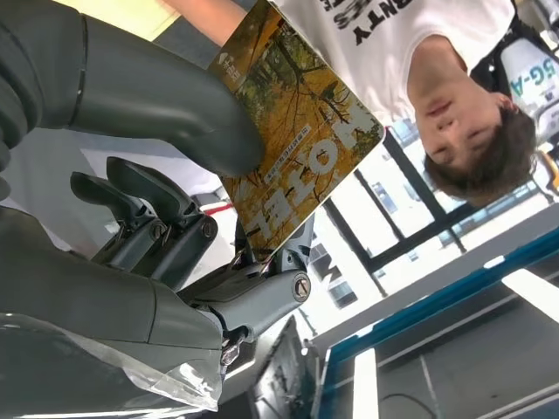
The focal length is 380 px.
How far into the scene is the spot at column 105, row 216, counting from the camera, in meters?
1.112m
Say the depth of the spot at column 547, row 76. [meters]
1.712m
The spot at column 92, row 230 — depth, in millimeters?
1042mm
